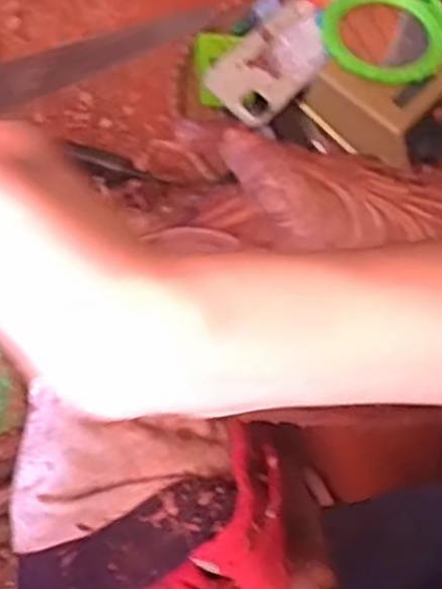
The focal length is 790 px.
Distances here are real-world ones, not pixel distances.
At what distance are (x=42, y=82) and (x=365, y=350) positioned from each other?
14.1 centimetres

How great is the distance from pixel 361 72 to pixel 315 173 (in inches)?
13.02

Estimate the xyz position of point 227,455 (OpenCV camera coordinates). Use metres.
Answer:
(0.004, 0.113, 0.556)

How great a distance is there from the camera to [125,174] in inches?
31.29

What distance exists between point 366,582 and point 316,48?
526 millimetres

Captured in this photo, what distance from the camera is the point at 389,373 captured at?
25.4cm

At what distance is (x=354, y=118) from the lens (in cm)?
79.7

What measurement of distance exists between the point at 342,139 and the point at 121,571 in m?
0.497

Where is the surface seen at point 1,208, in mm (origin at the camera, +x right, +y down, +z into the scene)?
(-63, -25, 219)

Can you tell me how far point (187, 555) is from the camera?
0.500m

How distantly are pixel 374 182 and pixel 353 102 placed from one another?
310 millimetres

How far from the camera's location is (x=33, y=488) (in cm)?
50.8

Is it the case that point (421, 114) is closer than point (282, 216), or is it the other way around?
point (282, 216)

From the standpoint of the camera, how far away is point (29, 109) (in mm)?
812

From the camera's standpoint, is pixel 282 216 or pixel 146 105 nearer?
pixel 282 216

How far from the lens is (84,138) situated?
0.801 metres

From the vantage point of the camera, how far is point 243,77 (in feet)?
2.665

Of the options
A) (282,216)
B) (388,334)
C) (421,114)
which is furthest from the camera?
(421,114)

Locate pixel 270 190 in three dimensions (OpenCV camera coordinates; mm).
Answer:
(29, -63, 480)

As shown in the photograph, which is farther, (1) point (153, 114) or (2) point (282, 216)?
(1) point (153, 114)

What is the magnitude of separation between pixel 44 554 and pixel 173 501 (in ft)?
0.321

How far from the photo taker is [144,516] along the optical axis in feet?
1.671

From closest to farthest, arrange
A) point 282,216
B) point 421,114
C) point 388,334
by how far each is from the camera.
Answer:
point 388,334 → point 282,216 → point 421,114
